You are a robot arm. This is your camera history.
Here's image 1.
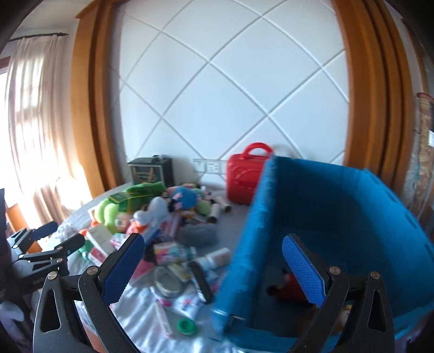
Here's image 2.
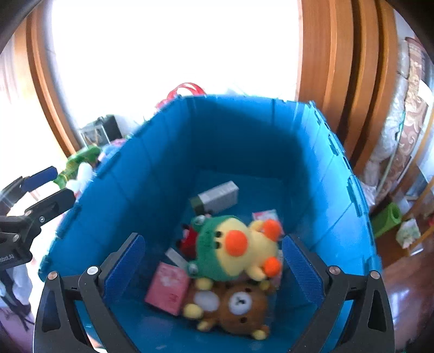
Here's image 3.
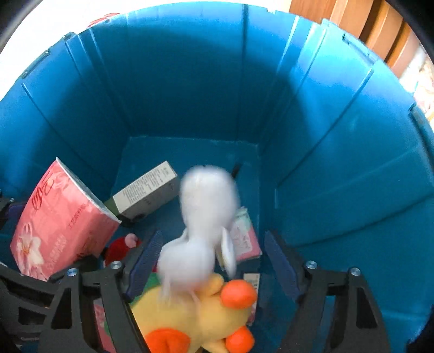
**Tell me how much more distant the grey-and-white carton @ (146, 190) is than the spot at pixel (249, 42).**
about 7.7 centimetres

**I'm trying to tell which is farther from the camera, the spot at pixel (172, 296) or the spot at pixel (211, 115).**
the spot at pixel (211, 115)

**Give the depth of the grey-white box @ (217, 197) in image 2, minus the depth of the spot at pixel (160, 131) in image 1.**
-48.4 centimetres

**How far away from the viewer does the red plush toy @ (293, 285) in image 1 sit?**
about 32.6 centimetres

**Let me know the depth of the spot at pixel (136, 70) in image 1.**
about 81.5 centimetres

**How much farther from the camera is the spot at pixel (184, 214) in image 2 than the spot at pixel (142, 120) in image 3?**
20.3 centimetres

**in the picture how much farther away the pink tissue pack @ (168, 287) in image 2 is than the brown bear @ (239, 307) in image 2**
about 7.7 centimetres

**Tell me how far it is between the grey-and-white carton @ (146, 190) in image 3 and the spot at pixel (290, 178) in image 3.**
about 21.0 centimetres

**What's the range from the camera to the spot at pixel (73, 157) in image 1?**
about 127.9 centimetres

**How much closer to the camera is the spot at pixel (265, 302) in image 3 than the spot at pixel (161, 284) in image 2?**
11.6 centimetres

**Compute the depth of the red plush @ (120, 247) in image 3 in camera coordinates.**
about 21.0 centimetres

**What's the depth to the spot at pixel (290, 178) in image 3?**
about 20.1 centimetres

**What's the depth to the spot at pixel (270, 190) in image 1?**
about 31.9 centimetres

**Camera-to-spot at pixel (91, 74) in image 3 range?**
about 19.0 centimetres

